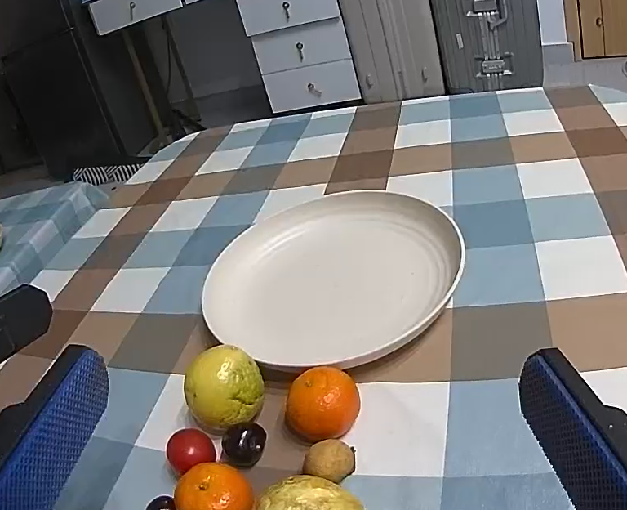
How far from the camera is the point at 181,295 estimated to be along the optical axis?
48.3cm

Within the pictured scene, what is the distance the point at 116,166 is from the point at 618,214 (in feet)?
8.829

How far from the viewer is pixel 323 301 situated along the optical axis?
424 millimetres

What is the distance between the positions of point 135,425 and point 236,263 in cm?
18.1

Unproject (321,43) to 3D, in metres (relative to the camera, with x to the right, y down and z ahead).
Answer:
(0.033, -0.866, 1.935)

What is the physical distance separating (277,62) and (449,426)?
201.1 cm

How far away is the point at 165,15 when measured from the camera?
267.7 cm

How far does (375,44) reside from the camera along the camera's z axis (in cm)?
185.9

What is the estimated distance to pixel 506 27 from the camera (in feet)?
5.467

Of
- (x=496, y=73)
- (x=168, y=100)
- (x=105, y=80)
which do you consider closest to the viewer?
(x=496, y=73)

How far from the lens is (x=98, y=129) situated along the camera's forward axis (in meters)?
2.561

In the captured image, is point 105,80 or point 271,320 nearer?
point 271,320

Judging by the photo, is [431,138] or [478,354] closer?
[478,354]

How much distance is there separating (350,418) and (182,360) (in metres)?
0.170

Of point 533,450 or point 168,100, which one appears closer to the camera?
point 533,450

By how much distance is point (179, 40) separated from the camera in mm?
2744

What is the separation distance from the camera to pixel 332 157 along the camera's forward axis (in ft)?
2.122

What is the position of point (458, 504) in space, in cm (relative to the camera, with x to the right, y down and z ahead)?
(8.2, 14.4, 25.3)

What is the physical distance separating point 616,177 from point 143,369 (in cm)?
49.7

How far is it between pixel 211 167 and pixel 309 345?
0.420m

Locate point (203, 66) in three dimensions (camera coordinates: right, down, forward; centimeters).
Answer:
(-67.0, -113.4, 283.8)

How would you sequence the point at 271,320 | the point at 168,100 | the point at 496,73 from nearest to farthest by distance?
the point at 271,320
the point at 496,73
the point at 168,100

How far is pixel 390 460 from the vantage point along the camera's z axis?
289 mm
